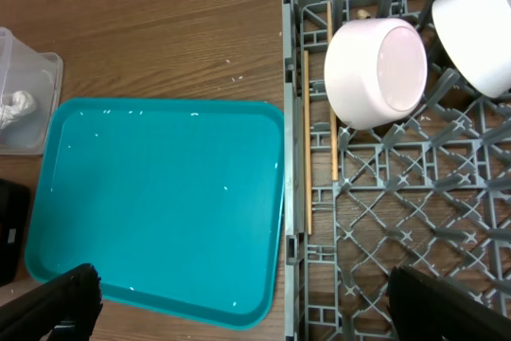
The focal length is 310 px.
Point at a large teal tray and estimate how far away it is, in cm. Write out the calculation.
Position in the image: (159, 198)
Endpoints: (145, 308), (170, 100)
Size in pixels = √((170 − 145)² + (308 − 100)²) = 209 px
Actual size ≈ 30.5 cm
Distance from the camera = focal length × actual size ÷ size in pixels = 310 × 30.5 ÷ 209 = 45.2 cm
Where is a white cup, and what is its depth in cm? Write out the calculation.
Position in the image: (376, 64)
Endpoints: (373, 19), (378, 125)
Size in pixels = √((378 − 373)² + (125 − 19)²) = 106 px
Actual size ≈ 10.3 cm
Distance from the camera = focal length × actual size ÷ size in pixels = 310 × 10.3 ÷ 106 = 30.1 cm
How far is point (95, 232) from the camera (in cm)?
48.0
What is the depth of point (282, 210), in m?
0.40
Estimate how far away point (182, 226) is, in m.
0.44
